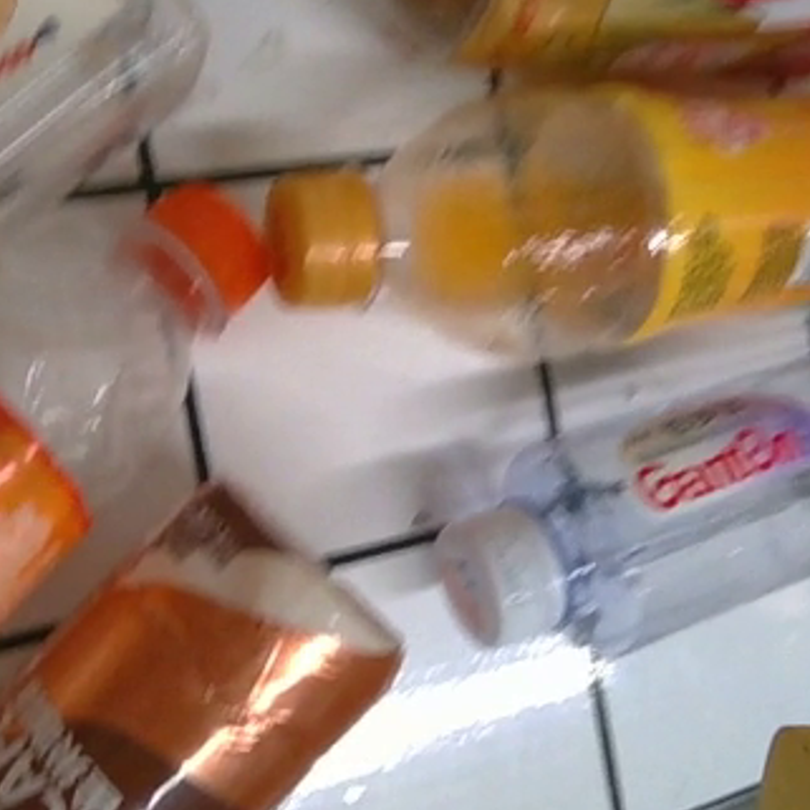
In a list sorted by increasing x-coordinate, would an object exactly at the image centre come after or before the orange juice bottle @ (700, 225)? before
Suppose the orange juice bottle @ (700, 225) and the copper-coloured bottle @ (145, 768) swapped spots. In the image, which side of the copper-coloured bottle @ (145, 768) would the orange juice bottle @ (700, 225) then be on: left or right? left
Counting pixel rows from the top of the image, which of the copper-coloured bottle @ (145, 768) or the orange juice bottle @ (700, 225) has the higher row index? the copper-coloured bottle
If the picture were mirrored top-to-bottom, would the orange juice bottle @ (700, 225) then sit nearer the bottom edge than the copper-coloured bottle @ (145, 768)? yes
